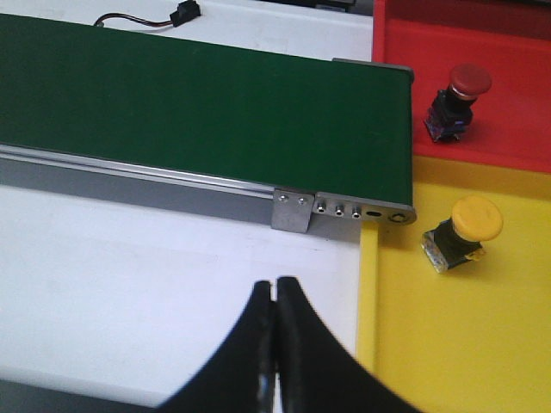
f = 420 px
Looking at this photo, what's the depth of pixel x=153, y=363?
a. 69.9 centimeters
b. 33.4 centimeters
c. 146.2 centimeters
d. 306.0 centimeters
b
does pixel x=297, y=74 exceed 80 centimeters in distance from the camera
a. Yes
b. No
b
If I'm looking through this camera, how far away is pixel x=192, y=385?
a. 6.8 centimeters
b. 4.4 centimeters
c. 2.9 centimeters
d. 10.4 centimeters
a
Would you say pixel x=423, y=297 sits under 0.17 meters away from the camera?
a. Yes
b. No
b
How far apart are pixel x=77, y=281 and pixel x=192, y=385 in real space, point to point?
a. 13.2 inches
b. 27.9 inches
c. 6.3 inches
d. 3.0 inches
a
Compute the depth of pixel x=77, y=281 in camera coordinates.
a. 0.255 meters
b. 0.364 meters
b
